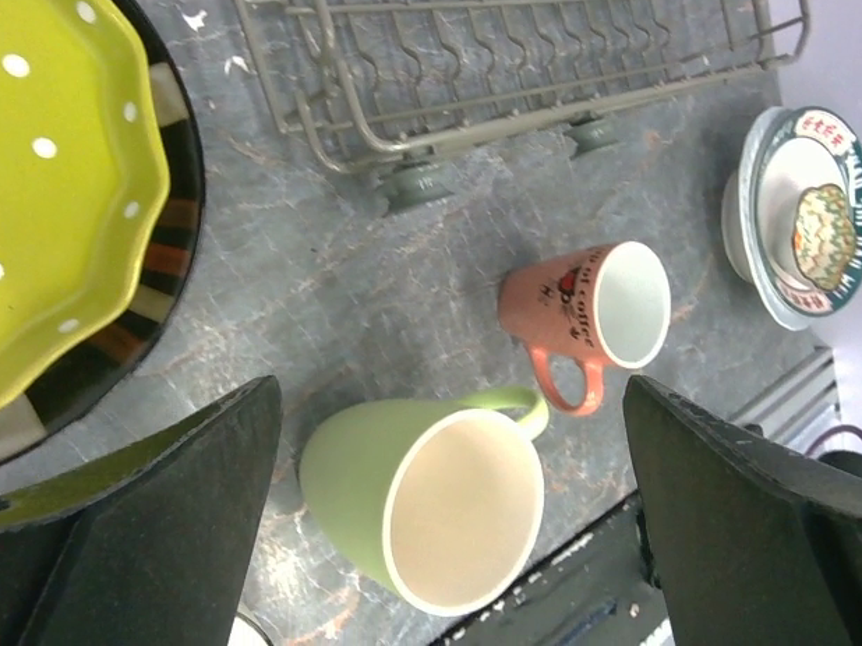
Operator: Would the salmon-pink mug get closer to the centre if the camera's view shifted right?
Robot: Yes
Operator: If the photo were flipped horizontally, which side would the lime-green plate at (13, 163) be on, left or right?
Robot: Right
Operator: If the camera pans steadily, which direction, left or right, keeps the lime-green plate at (13, 163) in view the longest?
Robot: Left
Operator: Suppose two grippers wait at opposite side edges of the image. Which one, left or right, has the longer reach to the salmon-pink mug?
Robot: Left
